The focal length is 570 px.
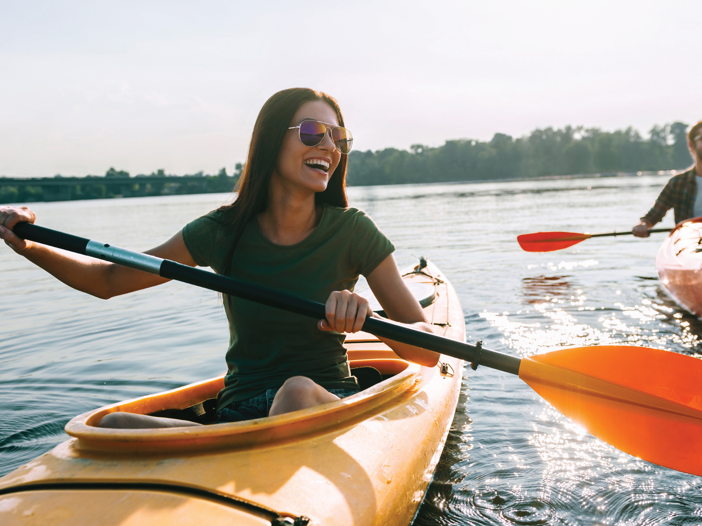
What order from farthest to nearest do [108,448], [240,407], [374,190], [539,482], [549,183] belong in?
[374,190]
[549,183]
[539,482]
[240,407]
[108,448]

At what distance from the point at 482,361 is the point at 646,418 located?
0.88m

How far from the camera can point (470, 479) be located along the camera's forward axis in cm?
312

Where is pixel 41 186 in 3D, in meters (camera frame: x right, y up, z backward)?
(-28.94, 7.18, -54.47)

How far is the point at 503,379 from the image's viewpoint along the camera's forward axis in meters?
4.64

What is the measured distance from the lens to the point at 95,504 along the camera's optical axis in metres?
1.62

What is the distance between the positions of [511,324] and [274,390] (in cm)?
441

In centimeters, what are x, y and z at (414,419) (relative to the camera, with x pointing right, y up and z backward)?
(29, -71, -257)

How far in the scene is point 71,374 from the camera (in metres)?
5.40

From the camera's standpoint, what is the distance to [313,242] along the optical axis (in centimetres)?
245

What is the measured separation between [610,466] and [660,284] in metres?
5.23

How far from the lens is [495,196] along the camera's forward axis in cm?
3565

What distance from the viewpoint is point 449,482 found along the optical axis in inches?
122

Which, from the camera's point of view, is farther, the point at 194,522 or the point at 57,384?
the point at 57,384

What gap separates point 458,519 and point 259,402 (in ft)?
3.99

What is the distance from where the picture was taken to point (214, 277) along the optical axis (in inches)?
90.3

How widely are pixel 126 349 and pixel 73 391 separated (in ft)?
4.13

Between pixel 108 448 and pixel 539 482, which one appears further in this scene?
pixel 539 482

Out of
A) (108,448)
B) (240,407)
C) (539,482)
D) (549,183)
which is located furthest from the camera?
(549,183)

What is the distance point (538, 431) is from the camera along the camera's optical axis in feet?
12.0

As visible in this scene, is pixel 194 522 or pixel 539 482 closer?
pixel 194 522

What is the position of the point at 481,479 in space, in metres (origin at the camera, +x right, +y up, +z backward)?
(0.72, -1.18, -3.12)

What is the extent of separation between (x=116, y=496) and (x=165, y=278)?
1015 millimetres
